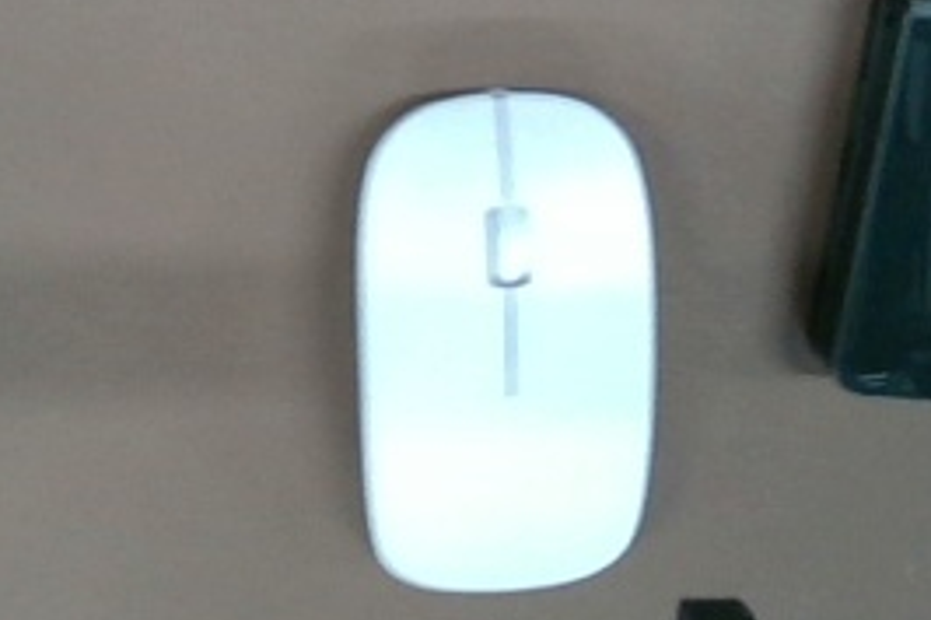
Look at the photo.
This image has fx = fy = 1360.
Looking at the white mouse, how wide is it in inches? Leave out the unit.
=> 2
